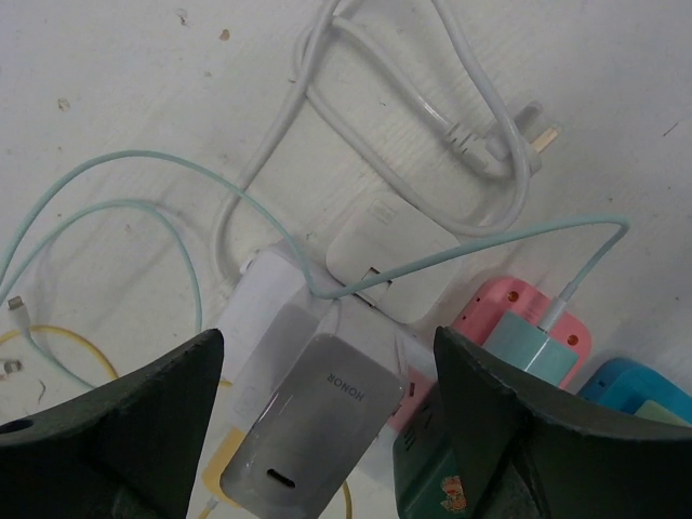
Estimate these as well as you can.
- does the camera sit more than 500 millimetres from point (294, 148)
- No
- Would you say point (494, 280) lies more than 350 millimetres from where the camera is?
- No
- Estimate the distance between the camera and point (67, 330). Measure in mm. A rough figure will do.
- 268 millimetres
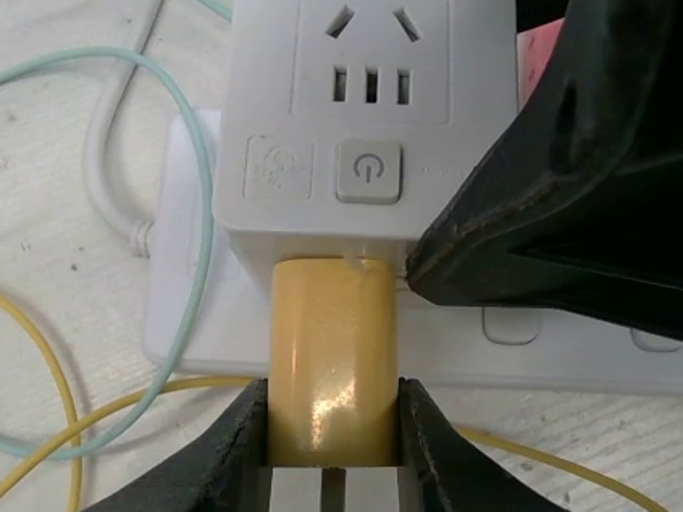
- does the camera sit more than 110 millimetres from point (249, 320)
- Yes
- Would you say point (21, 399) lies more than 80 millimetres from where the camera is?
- Yes
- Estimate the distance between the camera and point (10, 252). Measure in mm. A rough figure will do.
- 214 millimetres
